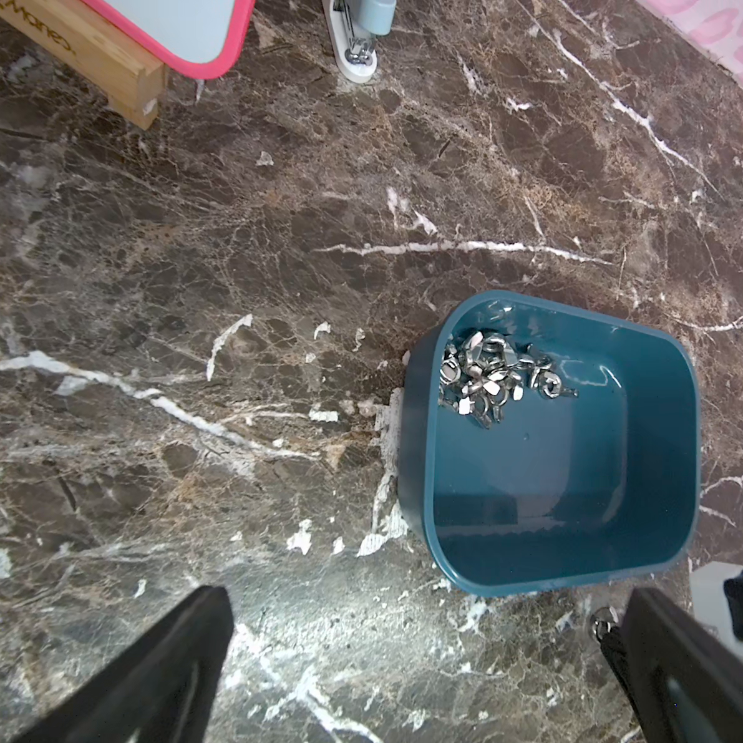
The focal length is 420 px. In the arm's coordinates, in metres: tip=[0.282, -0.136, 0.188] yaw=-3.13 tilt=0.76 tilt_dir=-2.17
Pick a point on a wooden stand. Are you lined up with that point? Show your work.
Wooden stand: pixel (113, 69)
Where the gripper would land if lowered straight down: (284, 499)
Offset right in the picture ≈ -0.087 m
Offset up in the picture ≈ 0.178 m
Picture right, in the arm's axes = (cos(yaw), sin(yaw)) = (cos(-3.13), sin(-3.13)) = (-1.000, -0.012)
Picture up, in the arm's axes = (-sin(yaw), cos(yaw)) = (0.012, -1.000)
Move = offset right × picture right + offset up × picture up = -0.087 × (-1.000, -0.012) + 0.178 × (0.012, -1.000) = (0.089, -0.177) m
Target = tip + move = (0.282, -0.136) + (0.089, -0.177) = (0.371, -0.313) m
Length of the move = √(0.089² + (-0.177)²) = 0.198 m
Lined up (within 0.02 m)? 0.198 ≥ 0.02, so no
